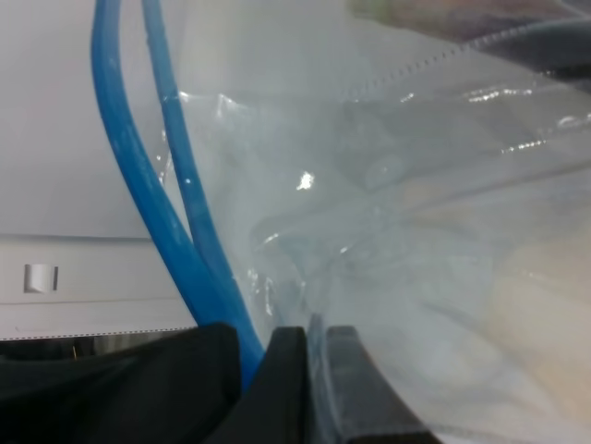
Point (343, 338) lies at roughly 11 cm from the camera.
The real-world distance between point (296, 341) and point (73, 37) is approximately 75 cm.
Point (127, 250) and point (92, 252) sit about 8 cm from each other.
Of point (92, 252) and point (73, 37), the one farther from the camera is point (92, 252).
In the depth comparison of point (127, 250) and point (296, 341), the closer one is point (296, 341).
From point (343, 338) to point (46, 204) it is 93 cm.
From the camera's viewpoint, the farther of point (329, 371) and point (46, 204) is point (46, 204).
